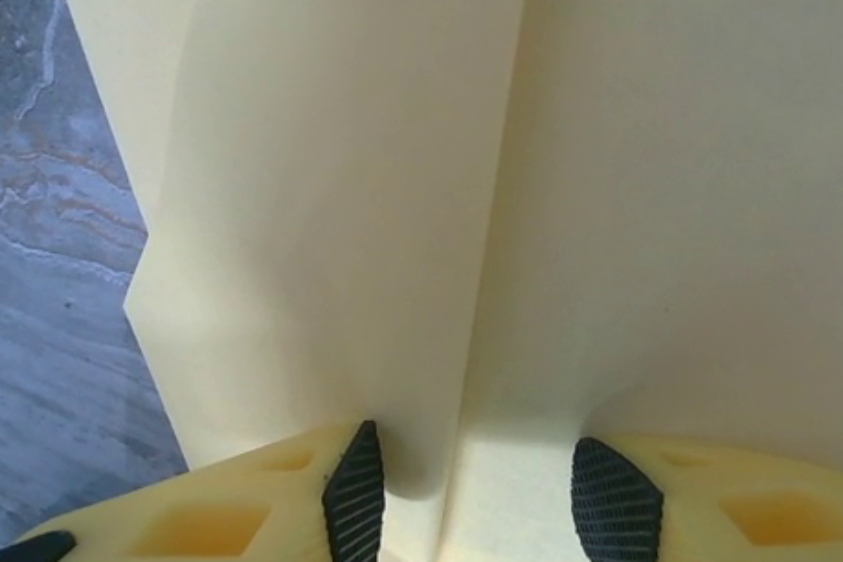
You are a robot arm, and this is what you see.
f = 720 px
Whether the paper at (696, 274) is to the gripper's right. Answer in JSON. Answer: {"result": true}
